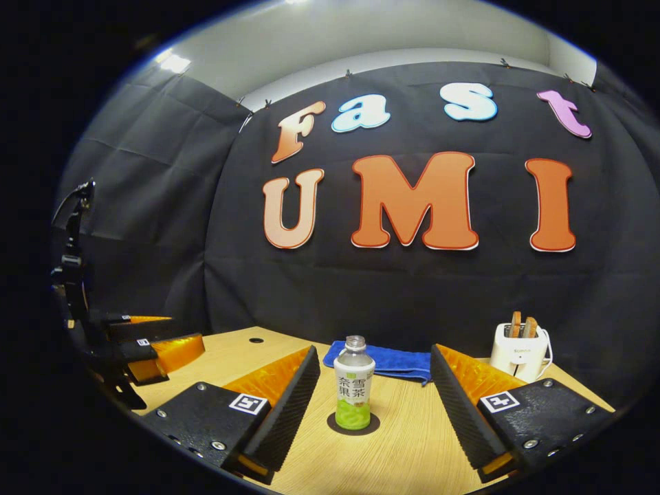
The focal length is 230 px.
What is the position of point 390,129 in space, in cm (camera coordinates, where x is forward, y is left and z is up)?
(62.3, -18.4, 45.3)

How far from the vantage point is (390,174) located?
582mm

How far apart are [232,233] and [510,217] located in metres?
1.043

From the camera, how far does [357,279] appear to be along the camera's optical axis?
0.610 metres

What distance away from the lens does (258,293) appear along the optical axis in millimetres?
838

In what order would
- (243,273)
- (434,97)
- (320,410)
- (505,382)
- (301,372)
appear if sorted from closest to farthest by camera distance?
(505,382)
(301,372)
(320,410)
(434,97)
(243,273)

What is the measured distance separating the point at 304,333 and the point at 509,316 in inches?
24.81

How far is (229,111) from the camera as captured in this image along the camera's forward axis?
106.8cm

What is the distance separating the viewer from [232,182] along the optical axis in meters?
1.058

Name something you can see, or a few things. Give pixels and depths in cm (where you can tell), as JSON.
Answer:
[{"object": "water bottle", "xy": [353, 385]}, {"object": "dark round coaster", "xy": [372, 425]}, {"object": "toaster", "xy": [520, 350], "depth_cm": 22.0}, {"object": "towel", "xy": [389, 360], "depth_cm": 45.6}]

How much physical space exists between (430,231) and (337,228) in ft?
0.907

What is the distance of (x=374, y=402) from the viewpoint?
1.047 ft

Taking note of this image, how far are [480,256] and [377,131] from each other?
0.563 metres

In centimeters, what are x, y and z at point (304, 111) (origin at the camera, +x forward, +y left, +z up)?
(89.5, 16.2, 76.0)

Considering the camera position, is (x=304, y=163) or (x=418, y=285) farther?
(x=304, y=163)

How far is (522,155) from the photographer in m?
0.381

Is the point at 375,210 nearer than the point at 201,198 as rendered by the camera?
Yes

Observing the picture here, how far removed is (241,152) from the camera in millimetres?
1102
